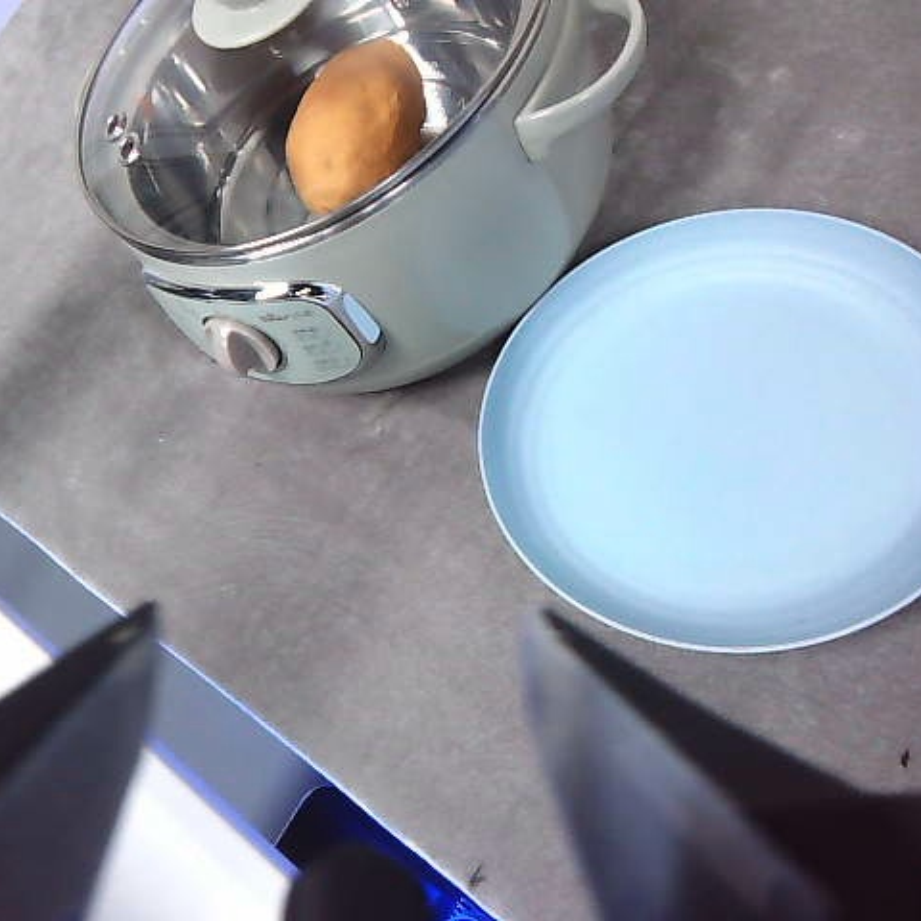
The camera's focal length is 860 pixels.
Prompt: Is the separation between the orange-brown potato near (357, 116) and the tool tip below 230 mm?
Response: No

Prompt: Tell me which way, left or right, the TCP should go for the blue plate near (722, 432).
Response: Right, no doubt.

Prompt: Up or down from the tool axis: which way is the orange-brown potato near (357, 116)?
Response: Move the gripper up.

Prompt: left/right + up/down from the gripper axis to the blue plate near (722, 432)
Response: Move 164 mm to the right and 53 mm down.

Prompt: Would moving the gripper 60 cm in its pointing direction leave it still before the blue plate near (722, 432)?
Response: No

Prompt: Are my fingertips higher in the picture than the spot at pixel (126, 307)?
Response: No.

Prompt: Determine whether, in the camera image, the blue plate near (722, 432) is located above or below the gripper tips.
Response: The blue plate near (722, 432) appears above the gripper tips in the camera image.

